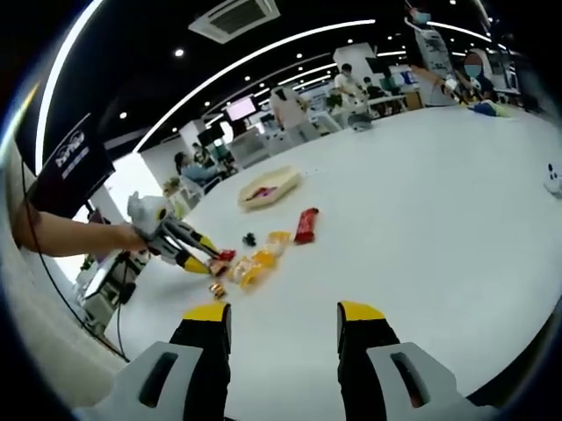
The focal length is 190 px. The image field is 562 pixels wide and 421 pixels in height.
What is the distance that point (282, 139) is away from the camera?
2.575 metres

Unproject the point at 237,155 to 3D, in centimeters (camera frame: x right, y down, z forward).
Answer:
(-59.3, -79.2, 223.6)

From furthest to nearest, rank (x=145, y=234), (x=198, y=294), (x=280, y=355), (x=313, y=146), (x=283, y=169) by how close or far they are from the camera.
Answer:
(x=313, y=146) → (x=283, y=169) → (x=198, y=294) → (x=145, y=234) → (x=280, y=355)

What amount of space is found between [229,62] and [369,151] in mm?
4370

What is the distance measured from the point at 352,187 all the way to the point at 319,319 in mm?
290

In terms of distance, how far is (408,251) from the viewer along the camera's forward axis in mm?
188

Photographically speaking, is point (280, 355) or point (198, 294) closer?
point (280, 355)

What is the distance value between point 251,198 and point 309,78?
20.885 ft

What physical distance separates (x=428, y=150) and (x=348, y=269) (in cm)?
41.2

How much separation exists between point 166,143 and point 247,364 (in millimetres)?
6505

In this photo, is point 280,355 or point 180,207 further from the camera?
point 180,207

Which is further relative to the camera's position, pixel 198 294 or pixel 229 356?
pixel 198 294

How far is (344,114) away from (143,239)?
298.4 cm

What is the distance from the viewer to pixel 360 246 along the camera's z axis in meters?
0.236

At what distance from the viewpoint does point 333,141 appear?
0.814 m

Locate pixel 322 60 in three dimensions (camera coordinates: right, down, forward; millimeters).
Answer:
(1269, -5133, 4367)

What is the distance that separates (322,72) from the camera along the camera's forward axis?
4729mm

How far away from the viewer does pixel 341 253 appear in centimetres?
24.3

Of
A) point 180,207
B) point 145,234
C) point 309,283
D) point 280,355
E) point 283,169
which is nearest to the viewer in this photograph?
point 280,355

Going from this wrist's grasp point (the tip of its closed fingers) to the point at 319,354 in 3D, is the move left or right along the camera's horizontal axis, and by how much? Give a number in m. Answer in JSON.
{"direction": "right", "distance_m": 0.023}

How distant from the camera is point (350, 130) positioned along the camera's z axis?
2.957 ft

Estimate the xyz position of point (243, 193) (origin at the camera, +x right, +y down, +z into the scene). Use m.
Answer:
(-0.134, -0.080, 0.607)

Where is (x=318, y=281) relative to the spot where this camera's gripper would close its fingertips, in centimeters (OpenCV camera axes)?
(3.2, 2.5, 9.5)

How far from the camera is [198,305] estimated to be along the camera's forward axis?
27.3 cm

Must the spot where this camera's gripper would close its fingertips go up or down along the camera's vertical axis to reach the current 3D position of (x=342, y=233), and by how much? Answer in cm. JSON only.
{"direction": "up", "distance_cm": 3.0}

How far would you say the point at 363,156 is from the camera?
0.499 m

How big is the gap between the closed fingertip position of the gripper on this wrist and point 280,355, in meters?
0.093
